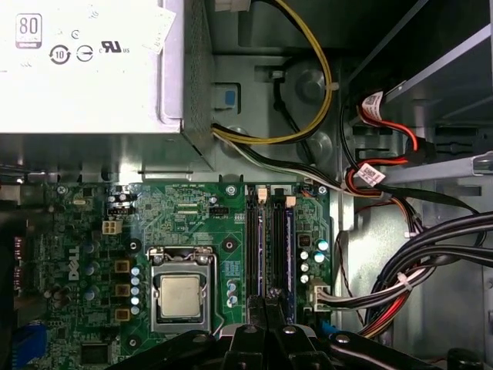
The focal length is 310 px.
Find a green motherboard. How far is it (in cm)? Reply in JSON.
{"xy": [122, 252], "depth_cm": 23.7}
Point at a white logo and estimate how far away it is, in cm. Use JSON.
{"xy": [74, 252], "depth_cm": 23.7}
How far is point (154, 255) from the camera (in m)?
0.24
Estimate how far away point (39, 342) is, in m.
0.23
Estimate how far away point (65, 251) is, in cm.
23.7
